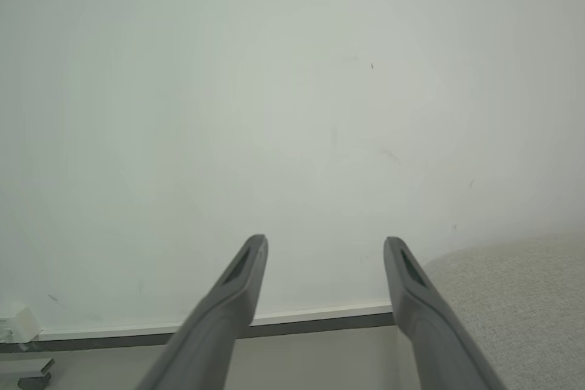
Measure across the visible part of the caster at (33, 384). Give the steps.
Actual size ~ 7.1 cm
Endpoints: (19, 387), (49, 381)
Size in the image = sqrt((49 - 19)**2 + (387 - 381)**2) = 31 px
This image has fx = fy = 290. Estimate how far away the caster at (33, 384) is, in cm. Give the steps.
Distance = focal length * actual size / size in the image = 290 * 7.1 / 31 = 66.4 cm
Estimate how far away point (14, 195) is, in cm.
64.6
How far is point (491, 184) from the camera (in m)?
0.597
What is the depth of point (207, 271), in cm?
71.1
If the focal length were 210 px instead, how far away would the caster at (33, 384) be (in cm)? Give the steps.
Distance = focal length * actual size / size in the image = 210 * 7.1 / 31 = 48.1 cm
